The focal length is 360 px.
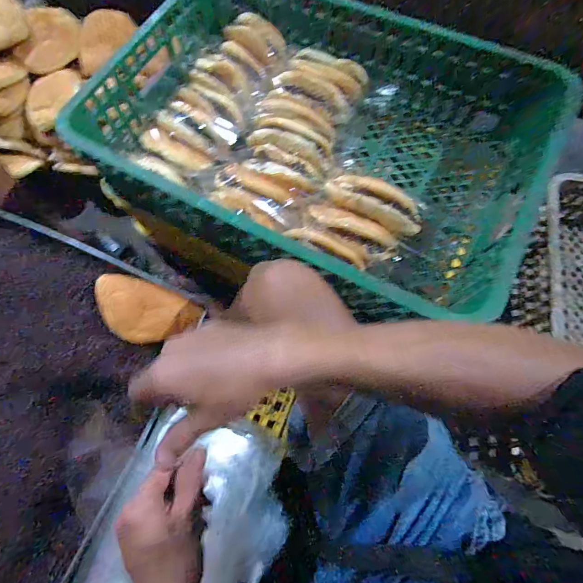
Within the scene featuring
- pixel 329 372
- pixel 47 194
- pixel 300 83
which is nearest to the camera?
pixel 329 372

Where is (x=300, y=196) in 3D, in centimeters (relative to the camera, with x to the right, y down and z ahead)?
(1.1, -13.6, 51.6)

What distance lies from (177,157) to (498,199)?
484 mm

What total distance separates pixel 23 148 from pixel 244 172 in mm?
598

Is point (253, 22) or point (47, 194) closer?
point (253, 22)

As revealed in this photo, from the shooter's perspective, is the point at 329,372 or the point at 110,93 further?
the point at 110,93

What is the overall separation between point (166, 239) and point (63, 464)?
35.1 cm

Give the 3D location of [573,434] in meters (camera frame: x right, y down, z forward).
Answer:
(0.181, 0.092, 0.251)

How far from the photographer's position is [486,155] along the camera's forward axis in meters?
0.561

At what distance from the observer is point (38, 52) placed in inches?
30.01

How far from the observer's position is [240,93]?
603 millimetres

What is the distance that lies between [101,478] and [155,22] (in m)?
0.702

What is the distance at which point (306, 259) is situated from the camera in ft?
1.408

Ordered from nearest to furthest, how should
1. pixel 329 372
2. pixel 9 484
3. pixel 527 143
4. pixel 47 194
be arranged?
pixel 329 372, pixel 9 484, pixel 527 143, pixel 47 194

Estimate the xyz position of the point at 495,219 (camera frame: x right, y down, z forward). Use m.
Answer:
(0.297, -0.108, 0.558)

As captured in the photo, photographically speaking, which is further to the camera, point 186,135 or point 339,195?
point 186,135

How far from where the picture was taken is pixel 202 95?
0.591 m

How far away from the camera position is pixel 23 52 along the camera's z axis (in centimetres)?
74.3

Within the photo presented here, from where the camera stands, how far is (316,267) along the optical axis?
1.395ft

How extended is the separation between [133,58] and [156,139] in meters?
0.132

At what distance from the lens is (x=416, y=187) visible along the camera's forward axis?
24.94 inches

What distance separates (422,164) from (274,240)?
0.341m

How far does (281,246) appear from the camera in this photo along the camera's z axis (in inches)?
17.05
